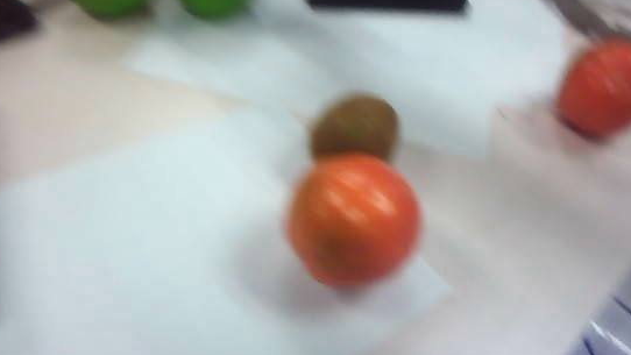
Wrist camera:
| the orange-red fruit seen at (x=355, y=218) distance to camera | 0.26 meters |
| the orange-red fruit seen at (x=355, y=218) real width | 0.07 meters |
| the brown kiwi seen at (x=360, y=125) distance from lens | 0.34 meters |
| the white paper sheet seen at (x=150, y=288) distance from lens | 0.30 meters |
